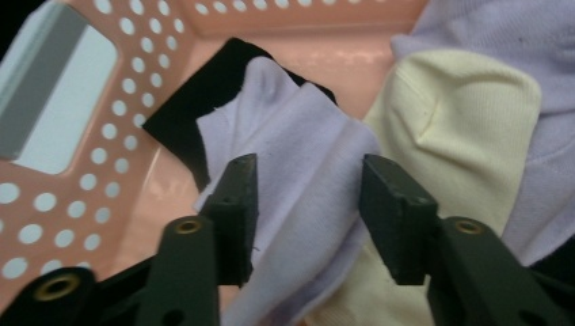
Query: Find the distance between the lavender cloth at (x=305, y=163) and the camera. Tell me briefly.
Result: Roughly 12.6 cm from the viewpoint.
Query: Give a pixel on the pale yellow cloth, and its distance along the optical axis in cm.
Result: (x=453, y=129), 11.3 cm
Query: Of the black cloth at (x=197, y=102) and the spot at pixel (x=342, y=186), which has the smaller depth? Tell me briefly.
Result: the spot at pixel (x=342, y=186)
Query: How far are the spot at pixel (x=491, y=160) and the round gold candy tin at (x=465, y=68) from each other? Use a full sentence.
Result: I can't tell, because I don't see any round gold candy tin.
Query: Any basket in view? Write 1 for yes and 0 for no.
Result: 1
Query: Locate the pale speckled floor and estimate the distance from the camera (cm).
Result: I can't spot any pale speckled floor.
